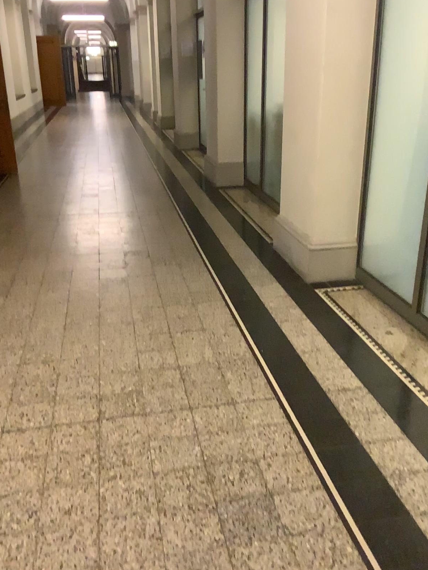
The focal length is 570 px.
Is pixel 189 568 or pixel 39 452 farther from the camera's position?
pixel 39 452

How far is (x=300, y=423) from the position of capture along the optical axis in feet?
8.05

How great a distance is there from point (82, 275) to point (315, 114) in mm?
1998

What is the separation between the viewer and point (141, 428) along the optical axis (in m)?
2.45

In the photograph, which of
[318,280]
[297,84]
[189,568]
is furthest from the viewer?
[318,280]

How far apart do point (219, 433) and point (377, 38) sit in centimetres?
267

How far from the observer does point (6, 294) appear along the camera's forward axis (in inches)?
155

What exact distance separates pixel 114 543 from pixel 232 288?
7.56ft

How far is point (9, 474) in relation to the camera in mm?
2188

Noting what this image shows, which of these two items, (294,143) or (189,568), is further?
(294,143)

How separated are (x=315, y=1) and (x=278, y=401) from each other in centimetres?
240

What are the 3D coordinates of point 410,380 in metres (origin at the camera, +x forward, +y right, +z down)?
(2.78, 0.96, 0.47)

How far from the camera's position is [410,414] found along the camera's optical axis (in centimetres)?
250

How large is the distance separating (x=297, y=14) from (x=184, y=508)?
116 inches

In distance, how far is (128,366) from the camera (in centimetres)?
295

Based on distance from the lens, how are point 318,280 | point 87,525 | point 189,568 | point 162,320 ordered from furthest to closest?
point 318,280 → point 162,320 → point 87,525 → point 189,568

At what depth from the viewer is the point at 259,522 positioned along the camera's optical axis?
1927 mm

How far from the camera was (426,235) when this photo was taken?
3.14m

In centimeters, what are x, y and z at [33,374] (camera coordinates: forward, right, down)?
(289, -91, 45)

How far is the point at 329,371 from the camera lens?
9.43 ft

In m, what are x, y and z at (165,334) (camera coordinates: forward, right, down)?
(3.29, -0.28, 0.28)

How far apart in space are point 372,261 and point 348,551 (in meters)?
2.39
